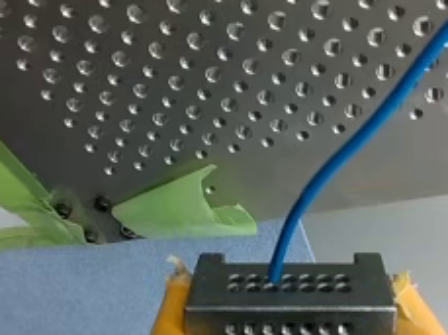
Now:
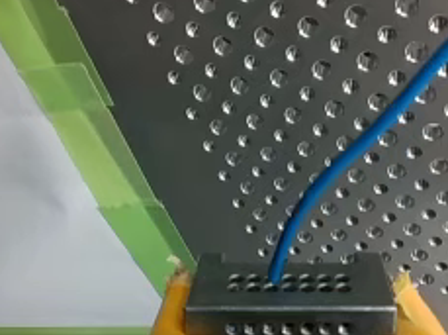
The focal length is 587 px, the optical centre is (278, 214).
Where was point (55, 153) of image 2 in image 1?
out of view
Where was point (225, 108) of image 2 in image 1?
out of view
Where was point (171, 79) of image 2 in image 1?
out of view
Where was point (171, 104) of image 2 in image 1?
out of view
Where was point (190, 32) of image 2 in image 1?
out of view
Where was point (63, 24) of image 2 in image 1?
out of view
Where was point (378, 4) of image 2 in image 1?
out of view
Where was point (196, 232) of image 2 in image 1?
out of view
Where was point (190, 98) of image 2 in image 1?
out of view
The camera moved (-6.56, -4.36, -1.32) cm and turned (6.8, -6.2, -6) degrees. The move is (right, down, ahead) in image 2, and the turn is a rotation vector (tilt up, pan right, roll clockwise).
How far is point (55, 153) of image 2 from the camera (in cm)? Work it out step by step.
Match in image 1: out of view, so can't triangulate
Depth ≈ 33.4 cm
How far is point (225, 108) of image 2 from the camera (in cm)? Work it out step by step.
Match in image 1: out of view, so can't triangulate
Depth ≈ 28.5 cm
